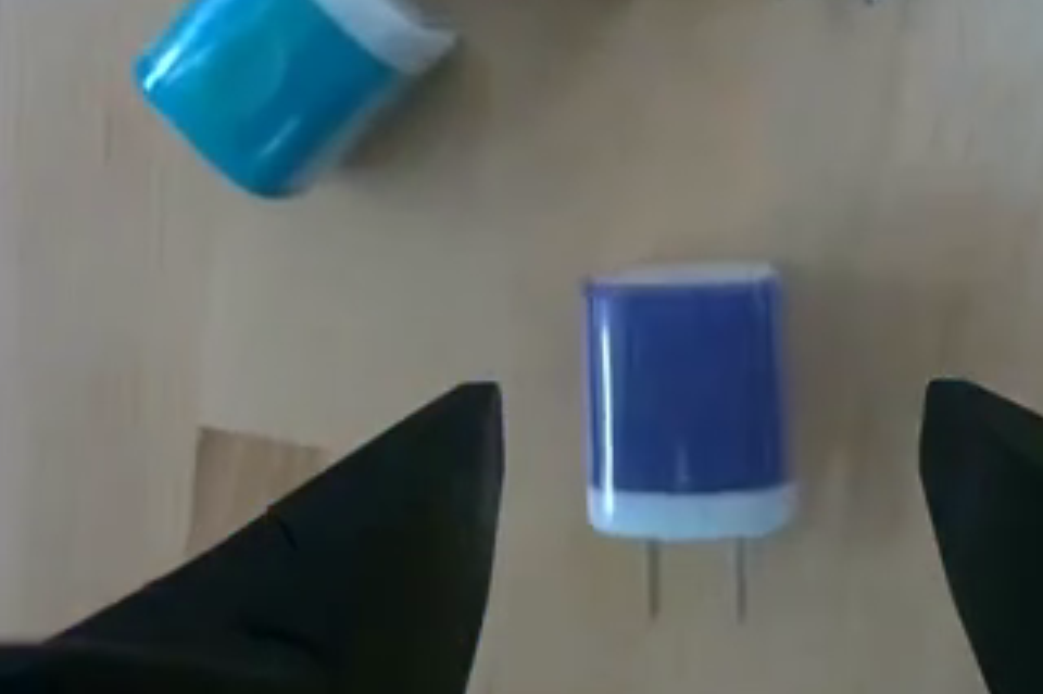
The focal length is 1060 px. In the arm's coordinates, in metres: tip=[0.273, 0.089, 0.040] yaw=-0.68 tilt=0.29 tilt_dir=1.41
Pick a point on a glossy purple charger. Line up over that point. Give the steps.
Glossy purple charger: pixel (682, 399)
Going straight down, the gripper lands at: (732, 365)
Offset right in the image ≈ -0.005 m
Offset up in the image ≈ -0.004 m
Image right, in the arm's axes = (cos(yaw), sin(yaw)) = (cos(-0.68), sin(-0.68)) = (0.778, -0.629)
Image up, in the arm's axes = (-sin(yaw), cos(yaw)) = (0.629, 0.778)
Move = offset right × image right + offset up × image up = -0.005 × (0.778, -0.629) + (-0.004) × (0.629, 0.778) = (-0.006, 0.000) m
Target = tip + move = (0.273, 0.089) + (-0.006, 0.000) = (0.267, 0.089) m
Distance to move = √((-0.006)² + 0.000²) = 0.006 m
Lined up before moving (within 0.02 m)? 0.006 < 0.02, so yes
